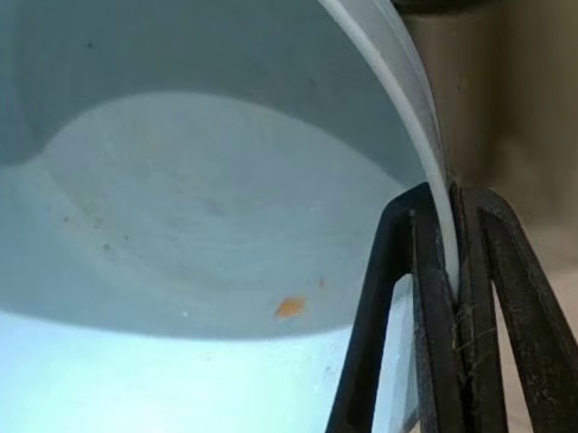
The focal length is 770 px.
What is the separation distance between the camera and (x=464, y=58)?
2.809 feet

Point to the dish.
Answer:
(72,165)

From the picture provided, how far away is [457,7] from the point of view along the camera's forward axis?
32.14 inches

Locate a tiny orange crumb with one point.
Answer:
[289, 306]

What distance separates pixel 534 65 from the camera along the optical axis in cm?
94.9

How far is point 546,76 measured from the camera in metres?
0.919

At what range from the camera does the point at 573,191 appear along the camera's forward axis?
3.077 feet

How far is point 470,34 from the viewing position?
2.736ft
